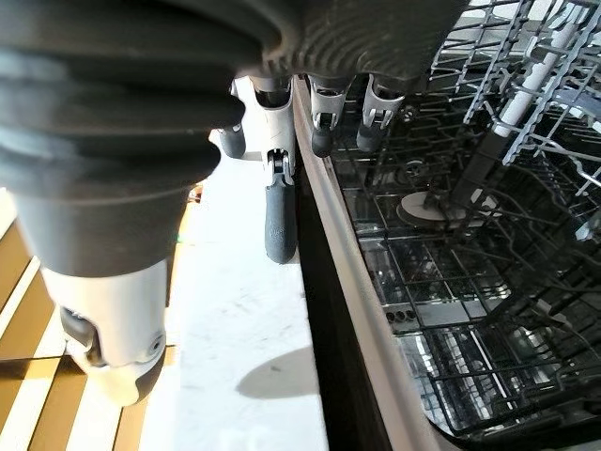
| lens-to-point 330,57 distance (meters) | 0.07 |
| point 116,182 distance from lens (meters) | 0.05 |
| point 417,48 vs point 114,142 closest | point 114,142 |
| point 130,328 camera range (meters) | 0.07 |
| point 294,67 depth (meters) | 0.07 |
| Distance (point 130,328, point 116,182) (meters) | 0.04 |
